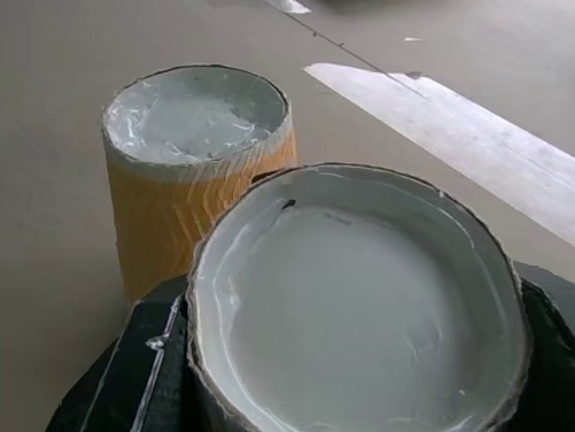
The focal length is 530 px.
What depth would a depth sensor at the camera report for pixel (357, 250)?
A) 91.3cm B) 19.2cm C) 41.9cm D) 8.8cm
D)
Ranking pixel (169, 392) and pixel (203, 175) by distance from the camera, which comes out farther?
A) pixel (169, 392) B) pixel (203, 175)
B)
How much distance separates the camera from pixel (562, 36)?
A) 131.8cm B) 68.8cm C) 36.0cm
C)
